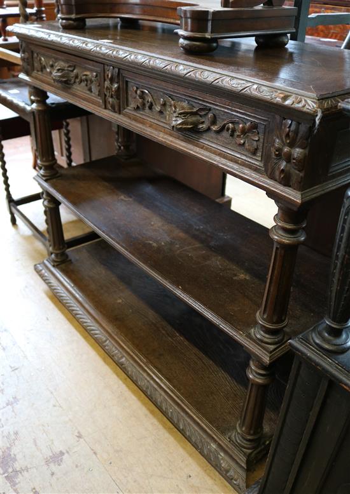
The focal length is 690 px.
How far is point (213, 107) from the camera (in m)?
1.596
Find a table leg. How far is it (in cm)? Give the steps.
Position in the image: (48, 174)
Endpoints: (36, 87), (59, 263)
Size in the image = √((59 - 36)² + (263 - 87)²) = 177 px
Physical size ≈ 62.0 cm
Distance = focal length × physical size / size in the image = 690 × 62.0 / 177 = 241.7 cm
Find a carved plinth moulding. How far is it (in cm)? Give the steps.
Position in the image: (149, 387)
Endpoints: (34, 267), (244, 489)
Size in the image = √((244 - 34)² + (489 - 267)²) = 306 px
Physical size ≈ 92.7 cm
Distance = focal length × physical size / size in the image = 690 × 92.7 / 306 = 209.0 cm
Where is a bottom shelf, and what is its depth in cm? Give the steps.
Position in the image: (165, 352)
Endpoints: (69, 251), (264, 461)
Size in the image = √((264 - 69)² + (461 - 251)²) = 287 px
Physical size ≈ 92.8 cm
Distance = focal length × physical size / size in the image = 690 × 92.8 / 287 = 223.1 cm
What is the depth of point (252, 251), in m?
2.029
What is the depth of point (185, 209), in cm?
226.6
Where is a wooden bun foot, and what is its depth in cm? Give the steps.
Position in the image: (198, 46)
Endpoints: (179, 45), (217, 46)
Size in the image = √((217 - 179)² + (46 - 45)²) = 38 px
Physical size ≈ 9.2 cm
Distance = focal length × physical size / size in the image = 690 × 9.2 / 38 = 167.1 cm
